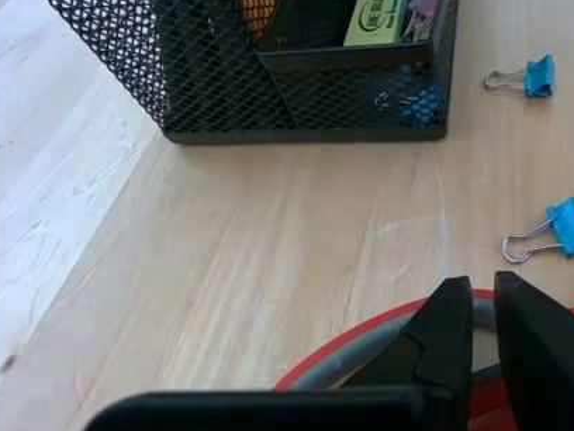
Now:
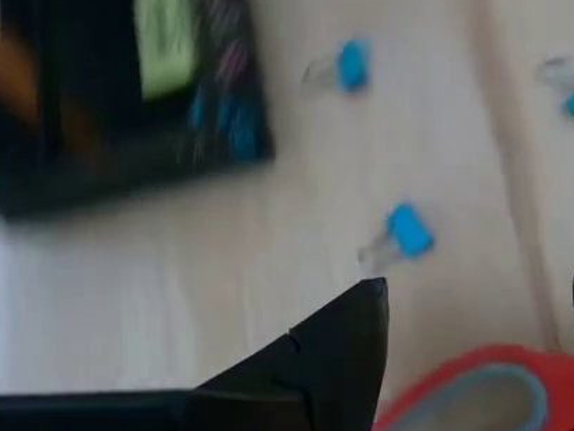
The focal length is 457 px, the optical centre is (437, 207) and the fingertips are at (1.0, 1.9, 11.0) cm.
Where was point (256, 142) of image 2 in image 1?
[432, 121]
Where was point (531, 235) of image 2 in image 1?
out of view
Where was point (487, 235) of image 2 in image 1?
out of view
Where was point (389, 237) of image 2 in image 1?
[548, 229]
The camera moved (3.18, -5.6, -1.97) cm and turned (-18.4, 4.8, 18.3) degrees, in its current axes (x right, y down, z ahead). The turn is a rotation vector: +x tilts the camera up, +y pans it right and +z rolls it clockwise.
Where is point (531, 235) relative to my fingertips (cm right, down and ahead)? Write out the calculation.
Same point in image 1: out of view, so can't triangulate
Depth by eye: about 15.0 cm
Right of the camera = (x - centre x) * depth / focal length = (531 - 437) * 15.0 / 457 = 3.1 cm
Down from the camera = (y - centre y) * depth / focal length = (235 - 207) * 15.0 / 457 = 0.9 cm
From the fingertips = (right, down, depth) - fingertips = (3.1, 0.9, 15.0) - (1.0, 1.9, 11.0) = (2.1, -1.0, 4.0) cm
Between the fingers? no
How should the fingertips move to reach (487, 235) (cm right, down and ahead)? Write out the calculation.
Same point in image 1: out of view, so can't triangulate
Depth by eye: about 15.2 cm
Right of the camera = (x - centre x) * depth / focal length = (487 - 437) * 15.2 / 457 = 1.7 cm
Down from the camera = (y - centre y) * depth / focal length = (235 - 207) * 15.2 / 457 = 0.9 cm
From the fingertips = (right, down, depth) - fingertips = (1.7, 0.9, 15.2) - (1.0, 1.9, 11.0) = (0.7, -1.0, 4.2) cm
Between the fingers? no
